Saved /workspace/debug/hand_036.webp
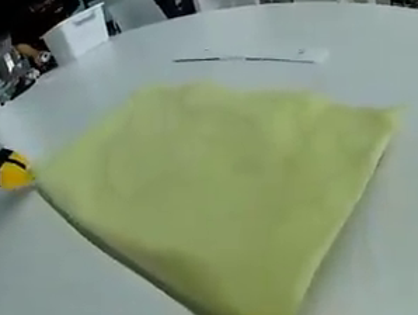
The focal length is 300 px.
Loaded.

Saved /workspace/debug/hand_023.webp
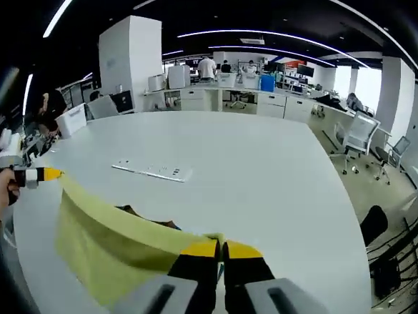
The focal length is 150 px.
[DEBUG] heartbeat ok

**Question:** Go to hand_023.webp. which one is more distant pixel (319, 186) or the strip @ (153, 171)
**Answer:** strip @ (153, 171)

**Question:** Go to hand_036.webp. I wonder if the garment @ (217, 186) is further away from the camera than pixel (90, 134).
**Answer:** no

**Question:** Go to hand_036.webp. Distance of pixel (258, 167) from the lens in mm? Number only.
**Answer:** 217

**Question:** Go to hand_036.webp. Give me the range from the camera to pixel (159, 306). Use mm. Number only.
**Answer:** 153

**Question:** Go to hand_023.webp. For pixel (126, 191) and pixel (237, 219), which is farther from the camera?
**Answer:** pixel (126, 191)

